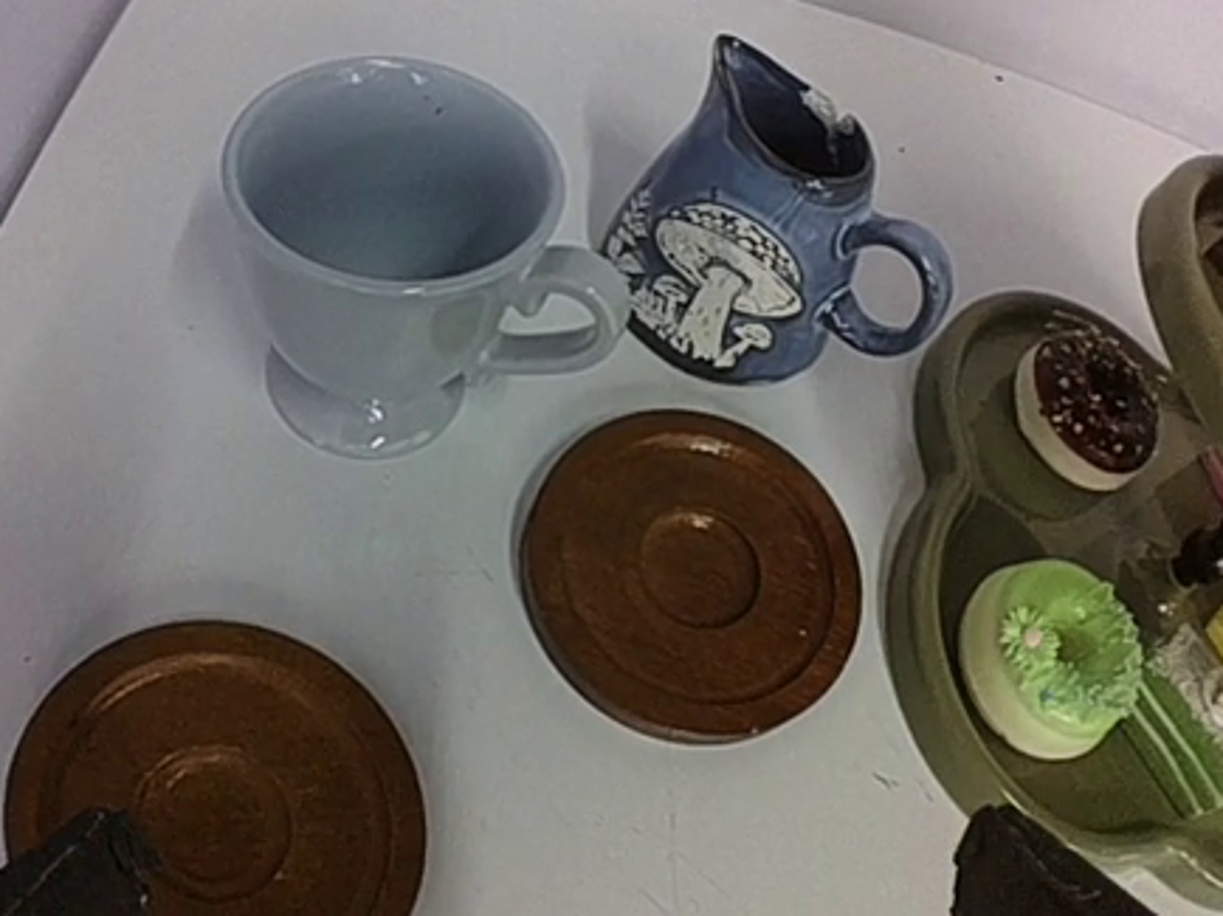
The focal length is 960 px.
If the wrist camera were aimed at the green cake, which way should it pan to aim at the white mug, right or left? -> Left.
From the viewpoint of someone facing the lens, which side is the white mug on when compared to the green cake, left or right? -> Right.
